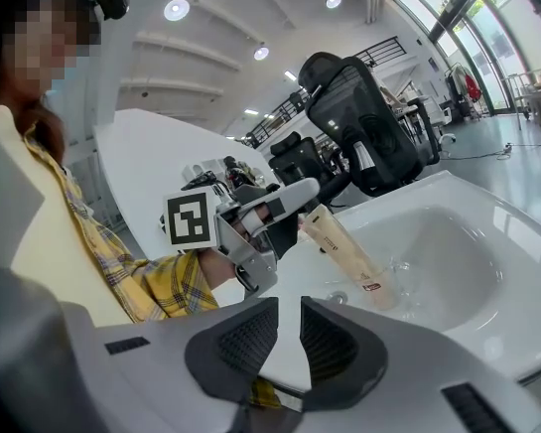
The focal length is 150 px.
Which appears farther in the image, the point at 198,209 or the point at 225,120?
the point at 225,120

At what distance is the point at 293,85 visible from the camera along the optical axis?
4.41 metres

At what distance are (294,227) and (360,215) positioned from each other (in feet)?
0.70

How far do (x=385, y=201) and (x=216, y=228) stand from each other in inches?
14.35

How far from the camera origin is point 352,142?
718 millimetres

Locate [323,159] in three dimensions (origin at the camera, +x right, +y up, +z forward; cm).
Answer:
(48.1, 54.1, 130.2)

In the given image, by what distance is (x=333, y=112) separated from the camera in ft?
2.34

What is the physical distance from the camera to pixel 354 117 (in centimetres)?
64.4

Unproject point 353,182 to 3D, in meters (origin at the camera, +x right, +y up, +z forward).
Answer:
(0.543, 0.233, 0.885)

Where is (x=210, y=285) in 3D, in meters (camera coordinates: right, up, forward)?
(-0.081, -0.091, 0.186)

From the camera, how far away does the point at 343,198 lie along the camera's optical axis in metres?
1.15

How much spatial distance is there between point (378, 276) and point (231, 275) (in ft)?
0.66

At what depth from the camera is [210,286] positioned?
18.6 cm

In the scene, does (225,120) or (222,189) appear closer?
(222,189)

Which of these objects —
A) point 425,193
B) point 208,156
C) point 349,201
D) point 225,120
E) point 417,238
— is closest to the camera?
point 417,238

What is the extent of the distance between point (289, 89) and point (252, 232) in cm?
641.5

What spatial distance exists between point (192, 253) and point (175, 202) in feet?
0.22

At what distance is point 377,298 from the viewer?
0.575 feet

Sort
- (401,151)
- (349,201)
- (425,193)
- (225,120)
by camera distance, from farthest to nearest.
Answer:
(225,120)
(349,201)
(401,151)
(425,193)

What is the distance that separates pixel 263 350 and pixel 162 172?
272.7 centimetres

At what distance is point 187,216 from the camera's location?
0.503 ft

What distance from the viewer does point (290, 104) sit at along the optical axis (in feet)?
15.67

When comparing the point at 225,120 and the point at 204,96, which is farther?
the point at 225,120
